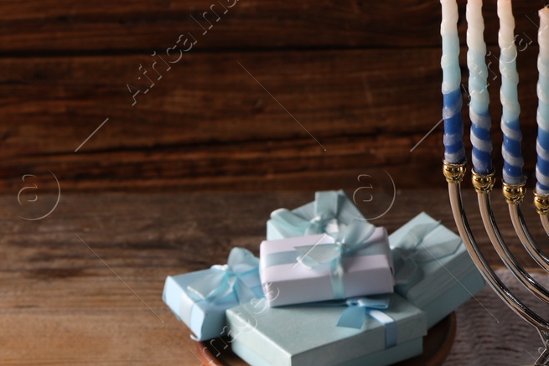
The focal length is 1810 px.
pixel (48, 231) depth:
1.37 m.
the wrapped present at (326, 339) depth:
1.11 m.
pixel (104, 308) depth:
1.27 m.
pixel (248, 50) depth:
1.49 m.
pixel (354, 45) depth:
1.48 m.
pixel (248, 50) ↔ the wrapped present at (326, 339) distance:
0.45 m.
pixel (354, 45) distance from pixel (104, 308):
0.37 m.
